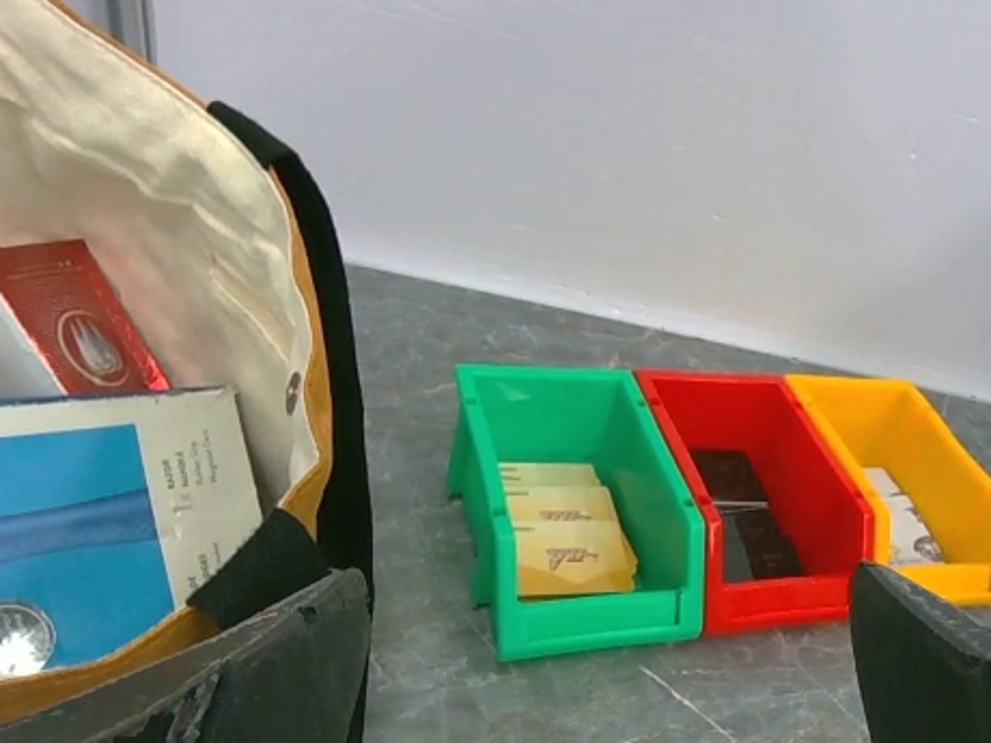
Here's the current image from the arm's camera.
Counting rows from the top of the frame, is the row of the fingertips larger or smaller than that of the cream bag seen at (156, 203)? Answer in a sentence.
The row number is larger for the fingertips.

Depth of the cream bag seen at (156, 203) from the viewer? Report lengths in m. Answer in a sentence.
The cream bag seen at (156, 203) sits about 0.307 metres away.

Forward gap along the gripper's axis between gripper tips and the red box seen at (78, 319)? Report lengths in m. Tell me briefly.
About 0.203 metres along the axis.

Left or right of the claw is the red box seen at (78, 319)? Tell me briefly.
Left!

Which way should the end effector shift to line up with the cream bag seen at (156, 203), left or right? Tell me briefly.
The cream bag seen at (156, 203)? left.

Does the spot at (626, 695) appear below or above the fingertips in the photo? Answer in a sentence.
The spot at (626, 695) appears below the fingertips in the photo.

